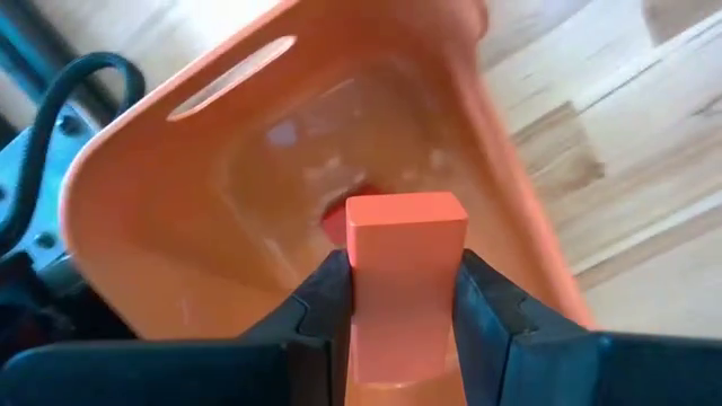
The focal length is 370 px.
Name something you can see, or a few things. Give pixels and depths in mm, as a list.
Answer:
- orange tray [203,203]: 182 mm
- orange block [403,271]: 88 mm

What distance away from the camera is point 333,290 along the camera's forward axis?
7.8 cm

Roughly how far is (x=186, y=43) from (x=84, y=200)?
8.7cm

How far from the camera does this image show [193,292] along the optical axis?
0.486 feet

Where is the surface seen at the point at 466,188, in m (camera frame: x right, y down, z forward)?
(0.052, -0.009, 0.184)

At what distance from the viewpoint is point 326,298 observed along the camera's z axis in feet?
0.243

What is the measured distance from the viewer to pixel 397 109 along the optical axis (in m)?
0.173

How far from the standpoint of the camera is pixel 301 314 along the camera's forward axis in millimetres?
67

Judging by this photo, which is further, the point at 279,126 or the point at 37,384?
the point at 279,126

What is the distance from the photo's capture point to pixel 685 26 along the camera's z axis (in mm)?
154

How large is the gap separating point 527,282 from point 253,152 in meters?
0.162

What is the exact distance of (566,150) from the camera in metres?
0.176

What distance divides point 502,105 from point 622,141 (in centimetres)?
6.1

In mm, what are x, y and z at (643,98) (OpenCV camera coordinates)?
(128, -49, 166)

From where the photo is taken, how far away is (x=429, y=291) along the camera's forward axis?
9.1 centimetres

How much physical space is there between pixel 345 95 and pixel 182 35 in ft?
0.266

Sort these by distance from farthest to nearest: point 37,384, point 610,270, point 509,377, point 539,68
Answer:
1. point 610,270
2. point 539,68
3. point 509,377
4. point 37,384

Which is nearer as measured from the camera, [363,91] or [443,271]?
[443,271]
